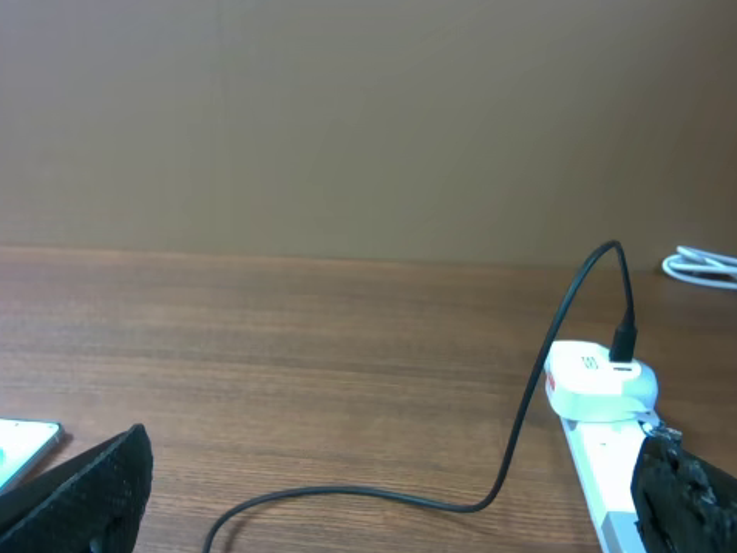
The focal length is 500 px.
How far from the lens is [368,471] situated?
331 millimetres

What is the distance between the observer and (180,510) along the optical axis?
0.305 metres

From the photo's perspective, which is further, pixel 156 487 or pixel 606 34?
pixel 606 34

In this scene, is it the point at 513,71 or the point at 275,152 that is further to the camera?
the point at 275,152

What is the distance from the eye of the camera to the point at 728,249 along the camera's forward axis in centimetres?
59.5

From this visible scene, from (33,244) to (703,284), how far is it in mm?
848

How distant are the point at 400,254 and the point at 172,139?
0.304m

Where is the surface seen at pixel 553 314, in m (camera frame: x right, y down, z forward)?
(0.195, 0.040, 0.516)

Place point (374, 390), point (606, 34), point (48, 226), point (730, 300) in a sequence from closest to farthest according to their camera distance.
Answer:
point (374, 390) → point (606, 34) → point (730, 300) → point (48, 226)

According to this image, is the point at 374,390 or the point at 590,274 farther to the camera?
the point at 590,274

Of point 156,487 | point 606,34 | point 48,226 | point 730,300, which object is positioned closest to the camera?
point 156,487

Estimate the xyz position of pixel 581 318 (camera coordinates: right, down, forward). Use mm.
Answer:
(221, 44, 507)

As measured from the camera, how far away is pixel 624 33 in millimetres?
502

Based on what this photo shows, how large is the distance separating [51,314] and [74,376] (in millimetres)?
129

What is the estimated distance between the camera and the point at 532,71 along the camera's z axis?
528 mm

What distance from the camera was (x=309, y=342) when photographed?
1.546ft

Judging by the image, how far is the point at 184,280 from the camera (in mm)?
591

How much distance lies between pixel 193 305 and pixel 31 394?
167 millimetres

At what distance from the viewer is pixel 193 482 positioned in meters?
0.324

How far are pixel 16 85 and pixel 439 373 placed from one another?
1.884 feet

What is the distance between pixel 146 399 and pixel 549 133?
0.483m

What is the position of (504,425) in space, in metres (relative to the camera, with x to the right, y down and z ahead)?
(0.102, 0.111, 0.369)

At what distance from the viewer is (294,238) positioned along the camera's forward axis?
2.098ft
